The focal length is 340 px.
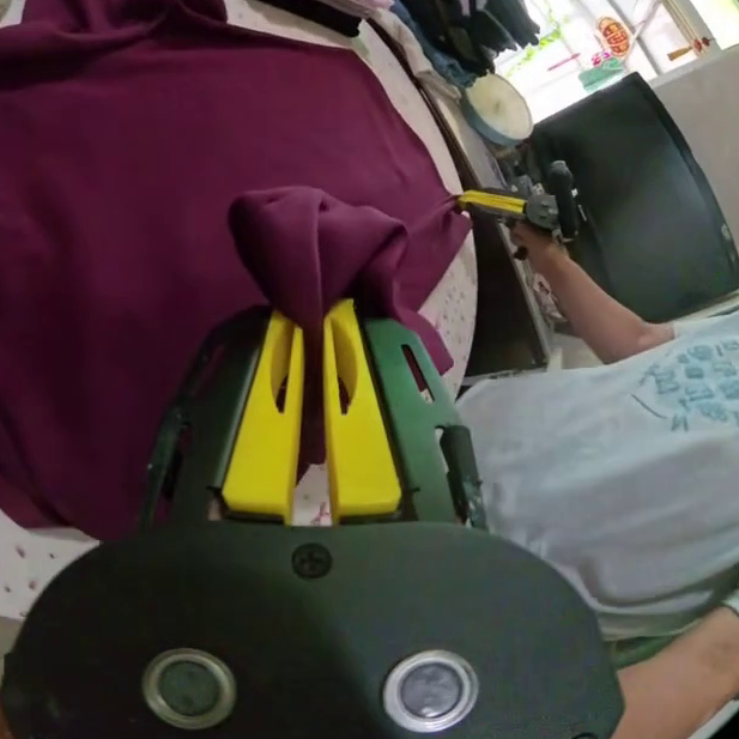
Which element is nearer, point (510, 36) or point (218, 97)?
point (218, 97)

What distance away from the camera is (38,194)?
0.433 ft

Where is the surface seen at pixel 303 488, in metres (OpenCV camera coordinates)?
(-0.056, 0.108, 0.295)

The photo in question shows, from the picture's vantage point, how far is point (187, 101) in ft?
0.740

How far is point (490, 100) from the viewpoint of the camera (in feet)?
3.277

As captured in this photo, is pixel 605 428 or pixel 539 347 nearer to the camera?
pixel 605 428

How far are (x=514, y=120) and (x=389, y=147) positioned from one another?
3.145 ft

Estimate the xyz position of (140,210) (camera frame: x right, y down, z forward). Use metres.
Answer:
(-0.170, -0.114, 0.192)

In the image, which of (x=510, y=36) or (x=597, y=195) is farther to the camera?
(x=597, y=195)

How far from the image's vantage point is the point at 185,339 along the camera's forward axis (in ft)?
0.708

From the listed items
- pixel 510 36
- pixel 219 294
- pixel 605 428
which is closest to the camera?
pixel 219 294

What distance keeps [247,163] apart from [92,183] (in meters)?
0.160

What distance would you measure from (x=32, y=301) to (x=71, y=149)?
0.419ft

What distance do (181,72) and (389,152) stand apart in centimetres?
38.4

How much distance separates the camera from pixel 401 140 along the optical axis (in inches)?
22.11

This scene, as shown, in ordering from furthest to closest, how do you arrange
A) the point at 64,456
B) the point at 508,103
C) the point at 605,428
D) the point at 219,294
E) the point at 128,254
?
the point at 508,103 > the point at 605,428 > the point at 219,294 > the point at 128,254 > the point at 64,456

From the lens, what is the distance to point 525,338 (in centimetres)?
112.6

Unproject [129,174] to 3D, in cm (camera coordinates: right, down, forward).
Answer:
(-18.4, -14.5, 18.5)

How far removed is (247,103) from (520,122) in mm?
1273

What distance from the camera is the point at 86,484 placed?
0.504 ft

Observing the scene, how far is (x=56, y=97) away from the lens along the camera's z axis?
0.128 m

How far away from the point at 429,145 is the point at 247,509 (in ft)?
2.828

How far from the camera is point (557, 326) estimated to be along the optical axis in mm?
1164
